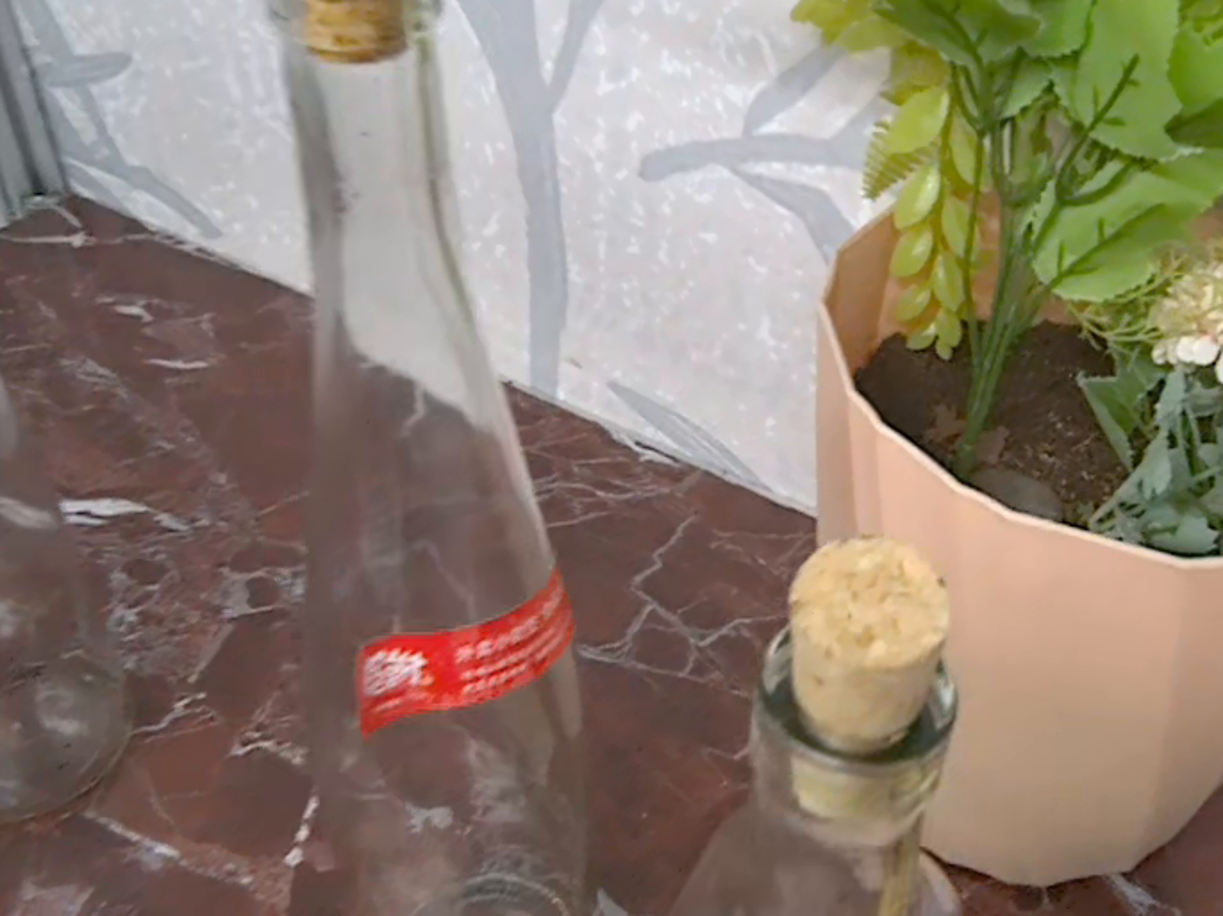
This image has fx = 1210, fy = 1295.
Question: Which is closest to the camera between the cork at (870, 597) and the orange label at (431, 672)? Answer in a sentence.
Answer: Looking at the cork at (870, 597) and the orange label at (431, 672), what sits nearer the lens is the cork.

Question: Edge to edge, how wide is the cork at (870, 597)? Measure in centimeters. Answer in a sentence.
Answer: To fit around the cork at (870, 597), the fingers should spread 2.0 centimeters.

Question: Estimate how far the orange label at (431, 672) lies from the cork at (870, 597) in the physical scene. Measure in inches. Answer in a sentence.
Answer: The distance of the cork at (870, 597) from the orange label at (431, 672) is about 5.6 inches.

